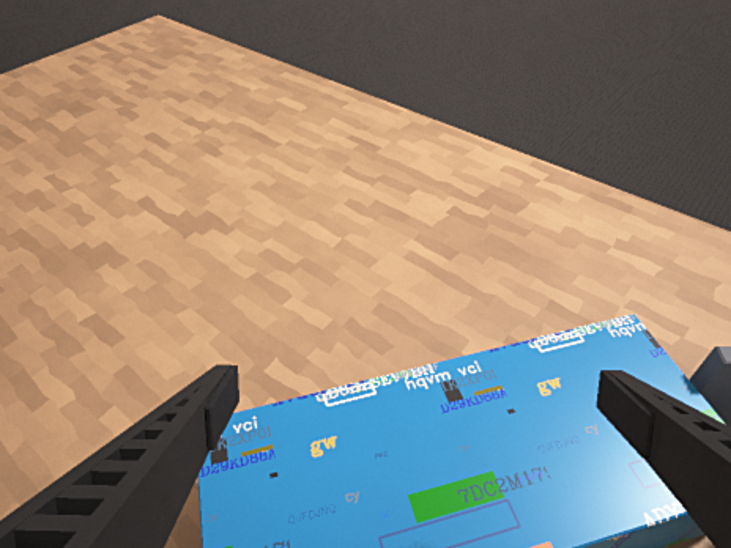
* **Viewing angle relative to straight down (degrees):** 44
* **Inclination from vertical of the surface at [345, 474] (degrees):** 90
